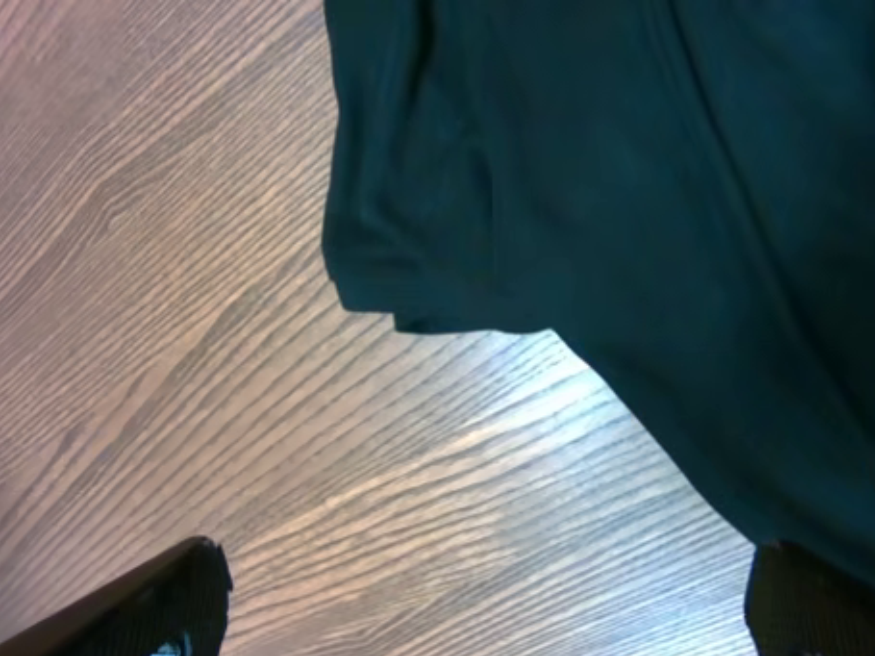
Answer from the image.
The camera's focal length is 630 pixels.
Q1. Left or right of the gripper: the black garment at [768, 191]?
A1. right

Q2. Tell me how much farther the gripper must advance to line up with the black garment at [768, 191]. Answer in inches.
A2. ~6.7 in

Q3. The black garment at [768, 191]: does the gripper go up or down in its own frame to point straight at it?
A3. up

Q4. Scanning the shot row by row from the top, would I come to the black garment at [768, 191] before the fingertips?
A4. yes

